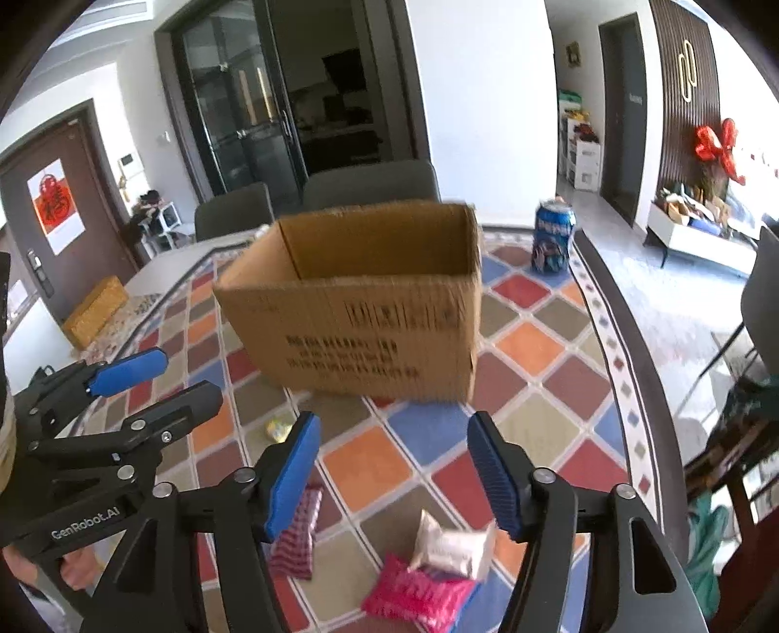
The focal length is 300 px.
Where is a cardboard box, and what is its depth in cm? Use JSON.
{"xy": [358, 300], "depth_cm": 20.8}
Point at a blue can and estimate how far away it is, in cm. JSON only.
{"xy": [555, 220], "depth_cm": 35.1}
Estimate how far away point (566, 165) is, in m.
2.72
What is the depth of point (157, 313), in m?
0.55
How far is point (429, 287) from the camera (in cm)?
18.9
